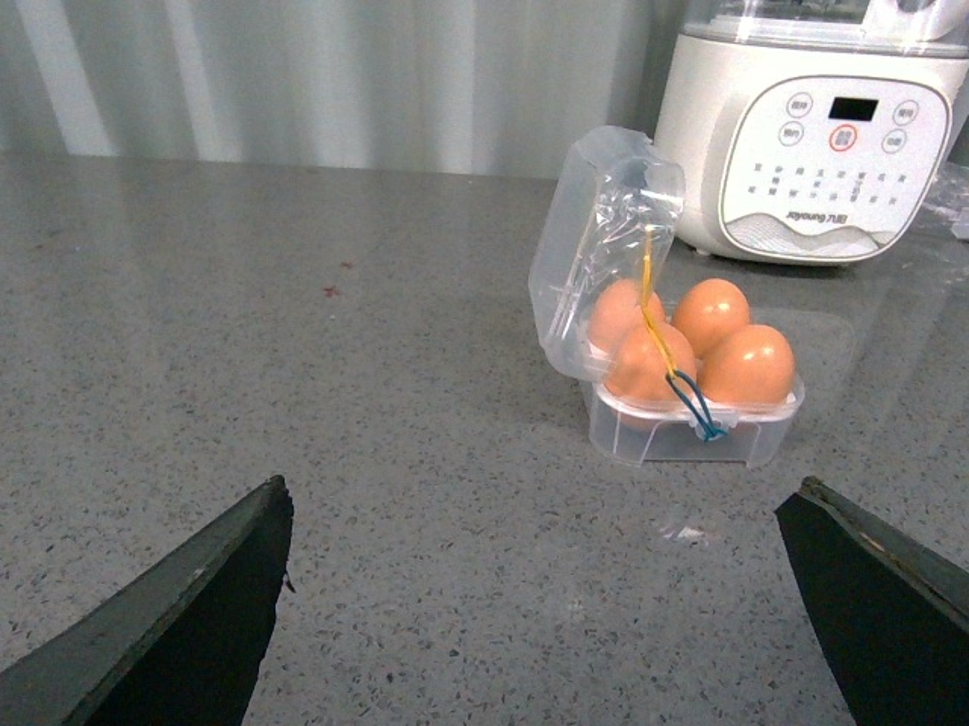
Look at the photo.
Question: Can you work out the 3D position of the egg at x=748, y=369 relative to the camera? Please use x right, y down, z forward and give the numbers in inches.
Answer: (4.5, 0.0, 10.3)

